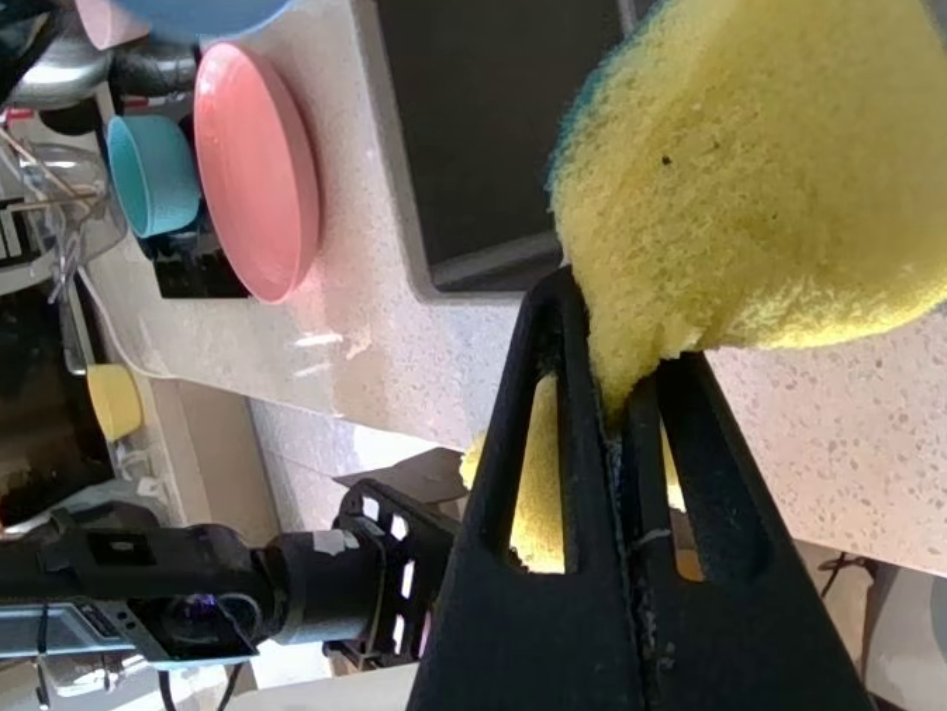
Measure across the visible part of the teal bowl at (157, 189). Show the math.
Real size ≈ 10.9 cm
Edge pixels: (140, 117), (168, 232)
Apparent size = sqrt((168 - 140)^2 + (232 - 117)^2) = 118 px
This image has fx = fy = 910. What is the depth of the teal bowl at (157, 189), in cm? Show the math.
Distance from the camera = focal length * real size / apparent size = 910 * 10.9 / 118 = 84.1 cm
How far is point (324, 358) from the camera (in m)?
0.75
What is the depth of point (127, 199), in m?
0.89
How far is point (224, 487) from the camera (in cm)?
143.6
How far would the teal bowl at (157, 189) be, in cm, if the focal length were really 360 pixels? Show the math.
Distance from the camera = focal length * real size / apparent size = 360 * 10.9 / 118 = 33.3 cm
